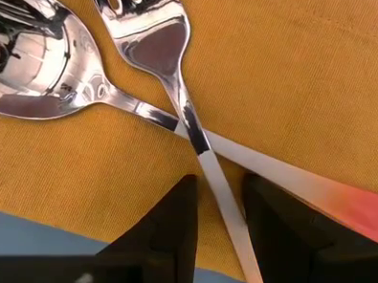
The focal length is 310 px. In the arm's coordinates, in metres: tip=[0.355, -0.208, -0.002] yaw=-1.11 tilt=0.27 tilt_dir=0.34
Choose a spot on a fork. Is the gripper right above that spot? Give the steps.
Fork: at (159, 51)
Going straight down, the gripper lands at: (217, 184)
Offset right in the image ~ -0.019 m
Offset up in the image ~ 0.046 m
Image right, in the arm's axes = (cos(yaw), sin(yaw)) = (cos(-1.11), sin(-1.11)) = (0.445, -0.896)
Image up, in the arm's axes = (-sin(yaw), cos(yaw)) = (0.896, 0.445)
Move = offset right * image right + offset up * image up = -0.019 * (0.445, -0.896) + 0.046 * (0.896, 0.445) = (0.033, 0.037) m
Goal = tip + move = (0.355, -0.208) + (0.033, 0.037) = (0.388, -0.171) m
Length of the move = sqrt(0.033**2 + 0.037**2) = 0.050 m
Lined up (within 0.02 m)? 0.050 >= 0.02, so no
